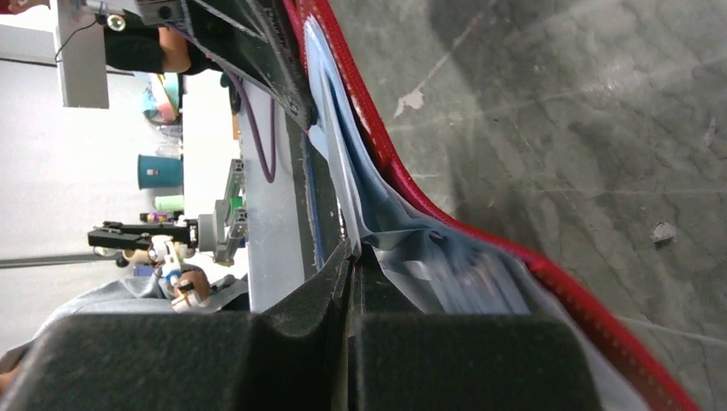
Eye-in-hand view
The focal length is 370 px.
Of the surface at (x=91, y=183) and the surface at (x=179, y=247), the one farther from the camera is the surface at (x=91, y=183).
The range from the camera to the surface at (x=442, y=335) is 3.2 centimeters.
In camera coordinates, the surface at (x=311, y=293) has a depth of 9.0 centimeters.
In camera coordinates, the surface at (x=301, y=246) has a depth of 42.4 centimeters.
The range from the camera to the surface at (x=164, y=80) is 277.3 centimeters.
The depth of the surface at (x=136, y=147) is 266.9 centimeters.
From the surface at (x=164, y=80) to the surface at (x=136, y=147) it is 55.3 centimeters.
